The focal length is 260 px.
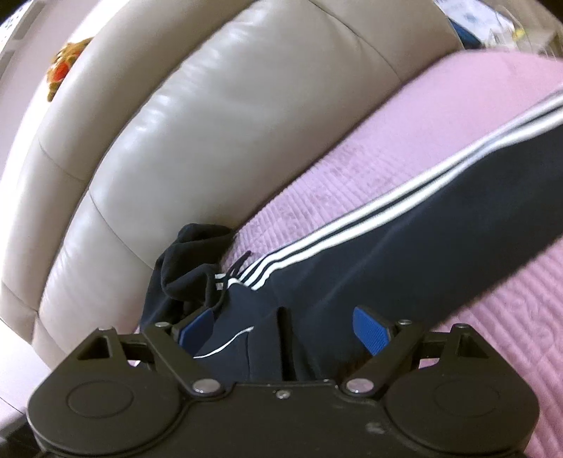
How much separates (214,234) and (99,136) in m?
0.362

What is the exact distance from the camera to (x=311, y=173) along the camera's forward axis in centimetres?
44.3

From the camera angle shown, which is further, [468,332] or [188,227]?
[188,227]

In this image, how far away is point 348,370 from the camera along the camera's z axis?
175 millimetres

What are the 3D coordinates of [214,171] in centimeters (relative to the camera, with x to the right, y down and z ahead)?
(-13.3, -13.2, 45.6)

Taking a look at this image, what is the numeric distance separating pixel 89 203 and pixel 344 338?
24.13 inches

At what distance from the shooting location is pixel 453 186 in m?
0.189

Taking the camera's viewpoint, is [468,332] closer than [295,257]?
Yes

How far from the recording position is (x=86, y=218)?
49.7 cm

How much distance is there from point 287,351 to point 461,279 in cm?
15.2

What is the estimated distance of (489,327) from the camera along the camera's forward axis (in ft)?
0.406

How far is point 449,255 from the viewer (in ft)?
0.533

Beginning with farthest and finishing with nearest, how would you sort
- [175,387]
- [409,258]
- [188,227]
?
1. [188,227]
2. [409,258]
3. [175,387]

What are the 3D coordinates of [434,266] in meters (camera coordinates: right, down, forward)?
(0.108, 0.017, 0.167)

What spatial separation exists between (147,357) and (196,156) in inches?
17.00

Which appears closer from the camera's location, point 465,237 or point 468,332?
point 468,332

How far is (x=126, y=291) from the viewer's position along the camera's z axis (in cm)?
57.8

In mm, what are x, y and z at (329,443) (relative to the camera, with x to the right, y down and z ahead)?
(8, 38, 38)

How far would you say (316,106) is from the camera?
41.7 centimetres

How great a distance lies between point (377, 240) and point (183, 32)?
517 millimetres

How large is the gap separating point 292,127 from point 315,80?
0.100m

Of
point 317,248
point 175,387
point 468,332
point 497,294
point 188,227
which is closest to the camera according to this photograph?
point 175,387

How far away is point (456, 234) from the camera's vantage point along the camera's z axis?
0.165m
